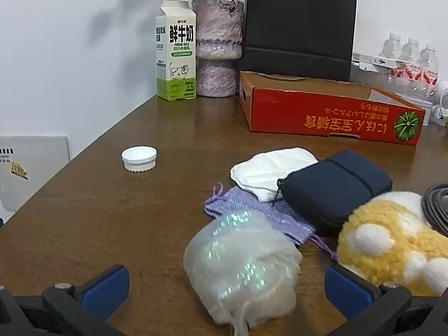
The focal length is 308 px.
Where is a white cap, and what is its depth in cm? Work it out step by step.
Position in the image: (140, 159)
Edge pixels: (121, 159), (156, 159)
Span in pixels = 156 - 121 = 35 px
Physical span ≈ 4.1 cm
Depth = focal length · physical span / span in pixels = 308 · 4.1 / 35 = 36.1 cm
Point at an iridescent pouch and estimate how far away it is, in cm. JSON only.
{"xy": [243, 271], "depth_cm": 14.3}
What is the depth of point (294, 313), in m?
0.18
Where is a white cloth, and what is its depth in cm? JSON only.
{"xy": [272, 170], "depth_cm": 31.9}
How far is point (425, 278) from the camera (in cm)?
14.3
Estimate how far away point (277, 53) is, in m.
0.66
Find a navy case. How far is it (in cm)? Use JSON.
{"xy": [338, 187], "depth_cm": 26.2}
